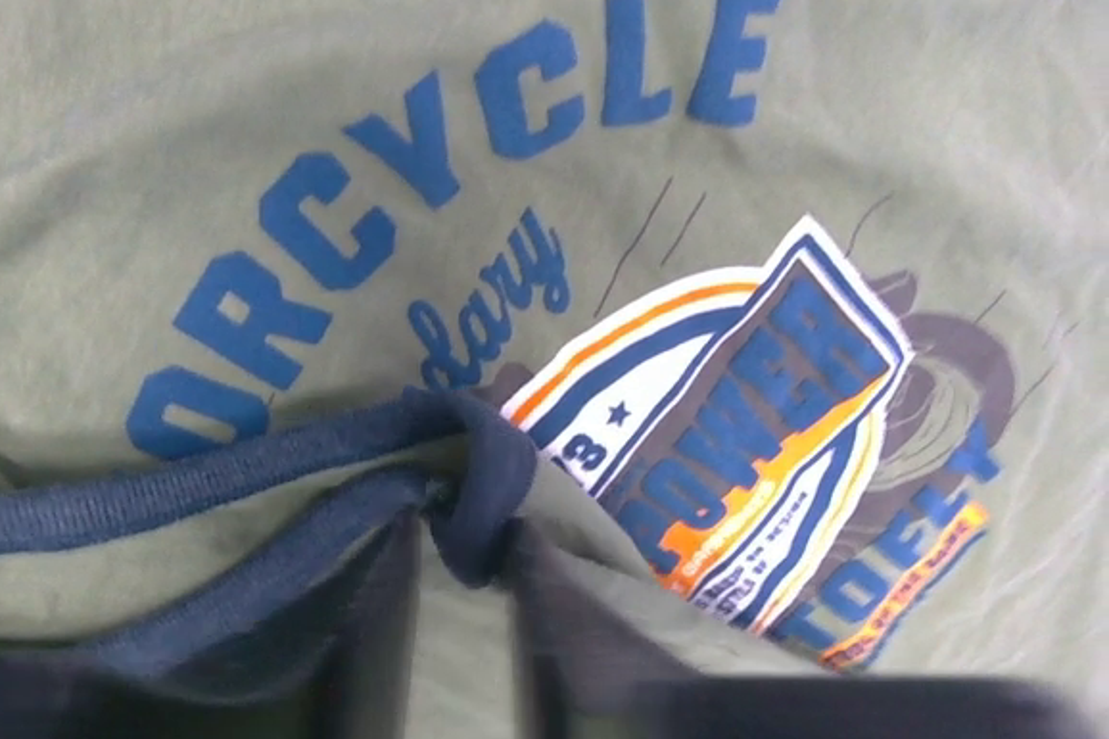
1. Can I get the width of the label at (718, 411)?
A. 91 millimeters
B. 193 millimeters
A
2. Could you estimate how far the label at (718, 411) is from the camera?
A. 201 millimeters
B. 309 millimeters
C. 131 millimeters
A
